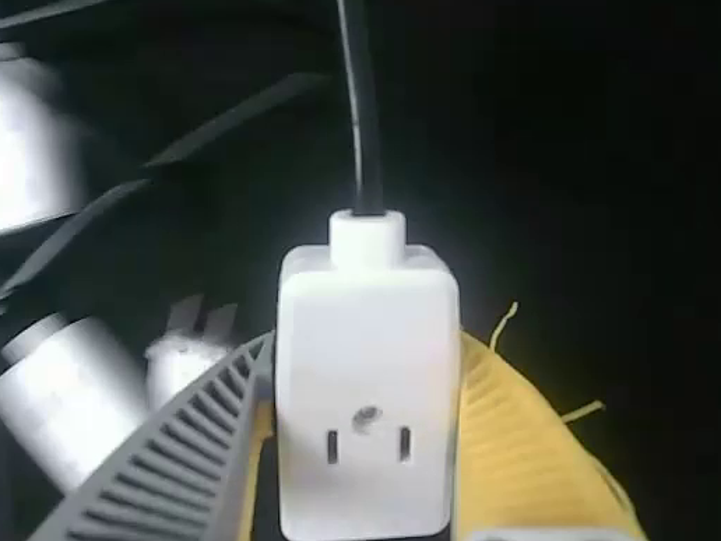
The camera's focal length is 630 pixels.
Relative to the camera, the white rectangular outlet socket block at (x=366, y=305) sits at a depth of 11.2 cm.
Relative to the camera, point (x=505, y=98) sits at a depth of 22.7 cm.
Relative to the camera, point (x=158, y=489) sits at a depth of 8.6 cm.
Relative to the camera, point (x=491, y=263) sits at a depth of 23.4 cm.
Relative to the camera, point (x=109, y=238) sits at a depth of 23.3 cm.
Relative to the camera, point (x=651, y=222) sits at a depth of 23.2 cm.
